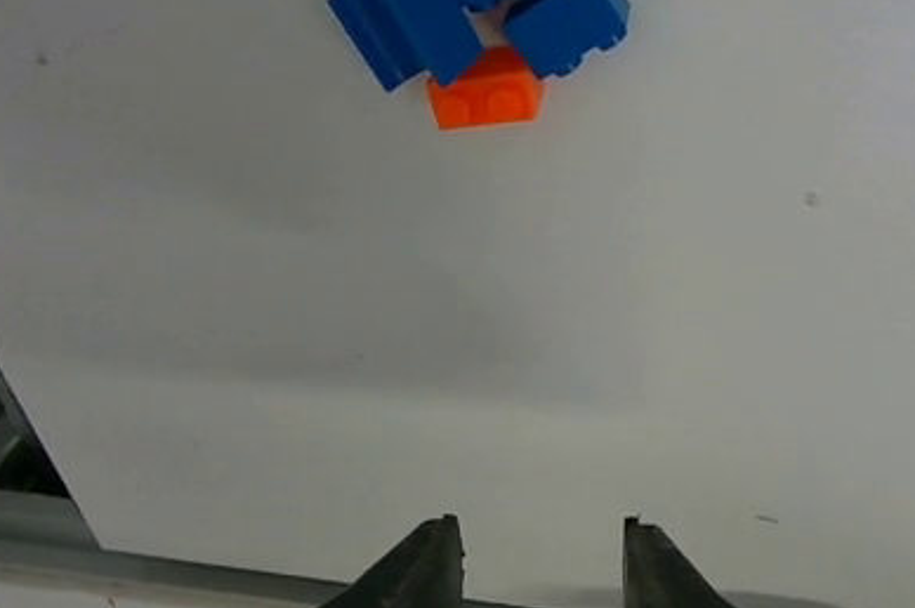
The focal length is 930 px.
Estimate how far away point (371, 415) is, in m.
0.210
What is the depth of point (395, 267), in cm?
17.7
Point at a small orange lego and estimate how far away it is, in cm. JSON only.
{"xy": [501, 93], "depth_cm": 13.7}
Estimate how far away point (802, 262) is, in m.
0.165
